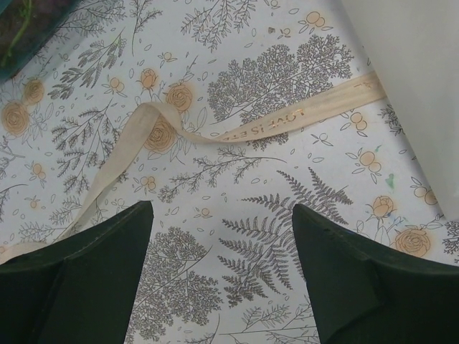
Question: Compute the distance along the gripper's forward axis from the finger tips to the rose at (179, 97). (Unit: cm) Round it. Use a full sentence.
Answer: Counting only the direction the gripper points, the rose at (179, 97) is ahead of the jaw tips by 15 cm.

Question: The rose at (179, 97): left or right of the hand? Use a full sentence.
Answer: The side of the gripper that the rose at (179, 97) is on is the left.

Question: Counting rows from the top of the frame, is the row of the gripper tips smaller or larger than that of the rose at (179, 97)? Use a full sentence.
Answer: The row number is larger for the gripper tips.

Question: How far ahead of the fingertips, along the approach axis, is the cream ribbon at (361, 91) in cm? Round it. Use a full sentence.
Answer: The remaining forward travel before the fingers are even with the cream ribbon at (361, 91) is 13 cm.

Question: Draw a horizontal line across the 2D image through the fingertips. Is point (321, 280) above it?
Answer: No.

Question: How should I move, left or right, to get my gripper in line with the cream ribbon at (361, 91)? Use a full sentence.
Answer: Horizontally, the cream ribbon at (361, 91) is offset from the gripper to the right.

